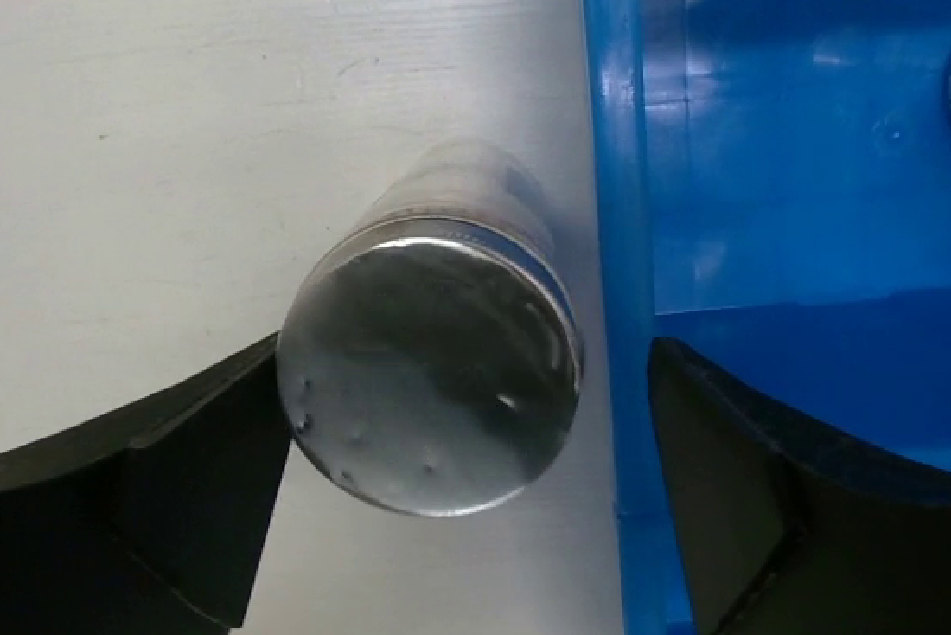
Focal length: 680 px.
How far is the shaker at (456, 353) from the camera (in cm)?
12.5
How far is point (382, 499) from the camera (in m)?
0.133
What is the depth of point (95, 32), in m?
0.250
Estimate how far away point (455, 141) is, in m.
0.259
